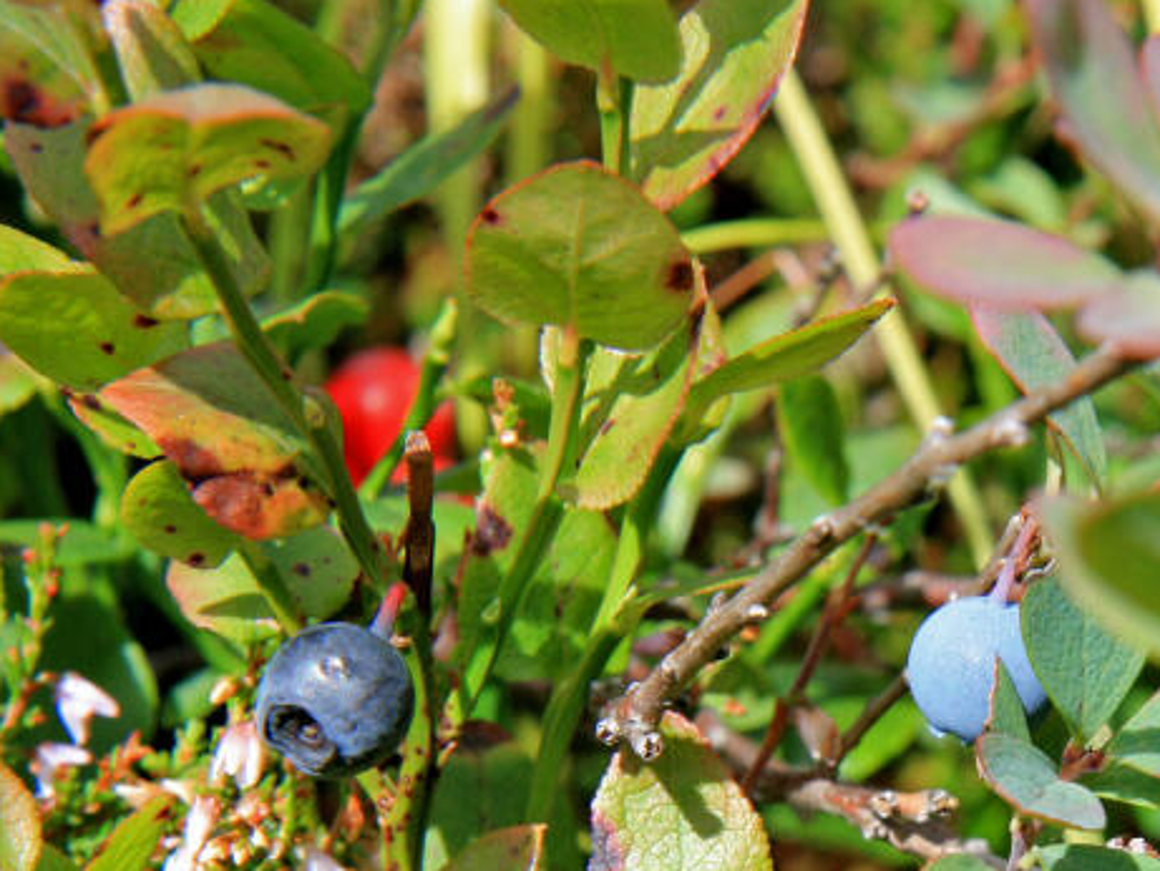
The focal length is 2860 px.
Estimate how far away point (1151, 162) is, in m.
0.10
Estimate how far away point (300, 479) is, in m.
0.14
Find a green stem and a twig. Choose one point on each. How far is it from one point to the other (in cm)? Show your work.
Green stem: at (290, 404), depth ≈ 13.5 cm
Twig: at (834, 534), depth ≈ 12.8 cm
Difference in the image plane ≈ 2.6 cm
Depth difference = 13.5 - 12.8 = 0.7 cm
Total distance = √(difference in the image plane² + depth difference²) = √(2.6² + 0.7²) = 2.7 cm
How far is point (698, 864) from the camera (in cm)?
14.1
